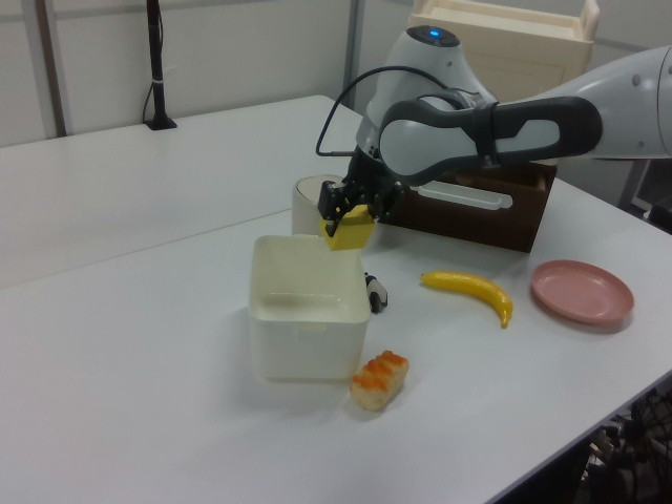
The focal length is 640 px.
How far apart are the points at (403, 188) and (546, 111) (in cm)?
37.2
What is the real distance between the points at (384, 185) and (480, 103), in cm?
20.1
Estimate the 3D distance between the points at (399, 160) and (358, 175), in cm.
18.9
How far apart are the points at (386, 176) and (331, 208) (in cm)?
10.2
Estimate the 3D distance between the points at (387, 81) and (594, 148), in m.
0.289
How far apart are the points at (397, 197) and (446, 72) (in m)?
0.259
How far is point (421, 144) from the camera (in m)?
0.720
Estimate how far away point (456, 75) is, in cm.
78.6
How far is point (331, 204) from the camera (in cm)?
95.6
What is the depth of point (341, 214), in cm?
98.5
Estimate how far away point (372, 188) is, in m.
0.929
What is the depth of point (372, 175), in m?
0.914
